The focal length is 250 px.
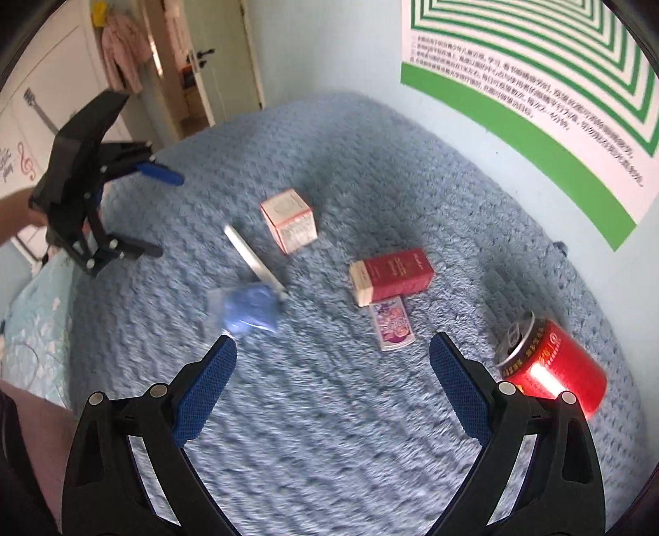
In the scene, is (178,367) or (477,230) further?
(477,230)

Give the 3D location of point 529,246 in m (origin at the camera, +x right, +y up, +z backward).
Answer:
(0.246, 0.029, -0.246)

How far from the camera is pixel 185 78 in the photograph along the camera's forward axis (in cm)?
222.8

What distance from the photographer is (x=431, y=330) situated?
0.667 feet

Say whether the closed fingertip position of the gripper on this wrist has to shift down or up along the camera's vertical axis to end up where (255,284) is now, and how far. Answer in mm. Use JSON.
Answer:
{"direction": "up", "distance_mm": 23}

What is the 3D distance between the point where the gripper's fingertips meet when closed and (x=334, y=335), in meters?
0.08

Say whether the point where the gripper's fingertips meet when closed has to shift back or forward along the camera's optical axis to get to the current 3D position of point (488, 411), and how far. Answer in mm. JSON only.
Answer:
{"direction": "back", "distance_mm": 71}

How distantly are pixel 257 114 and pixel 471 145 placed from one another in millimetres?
473

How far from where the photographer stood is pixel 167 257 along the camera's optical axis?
266 mm

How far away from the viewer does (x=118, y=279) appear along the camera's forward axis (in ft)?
0.83

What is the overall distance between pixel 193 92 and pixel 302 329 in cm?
366.6

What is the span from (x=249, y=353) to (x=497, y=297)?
240mm

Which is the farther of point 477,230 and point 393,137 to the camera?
point 393,137

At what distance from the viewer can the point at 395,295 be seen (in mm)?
217

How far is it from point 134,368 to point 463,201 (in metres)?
0.44

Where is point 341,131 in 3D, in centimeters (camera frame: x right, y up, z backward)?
(1.4, 24.6, -40.6)

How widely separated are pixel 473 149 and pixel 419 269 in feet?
0.93

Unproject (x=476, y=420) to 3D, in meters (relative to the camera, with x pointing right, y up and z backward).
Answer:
(0.047, -0.050, -0.062)

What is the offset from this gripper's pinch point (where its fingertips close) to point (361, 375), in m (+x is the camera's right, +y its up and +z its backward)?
(0.021, -0.047, -0.057)

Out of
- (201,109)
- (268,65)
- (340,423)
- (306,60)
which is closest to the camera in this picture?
(340,423)

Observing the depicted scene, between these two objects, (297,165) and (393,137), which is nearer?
(297,165)

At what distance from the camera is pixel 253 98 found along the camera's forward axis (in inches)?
67.97

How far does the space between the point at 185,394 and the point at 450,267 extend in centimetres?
24.3

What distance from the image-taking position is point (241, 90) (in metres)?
1.51

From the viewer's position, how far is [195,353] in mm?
200

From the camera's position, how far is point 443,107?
1.144ft

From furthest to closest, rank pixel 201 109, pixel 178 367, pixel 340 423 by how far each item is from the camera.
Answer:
pixel 201 109
pixel 178 367
pixel 340 423
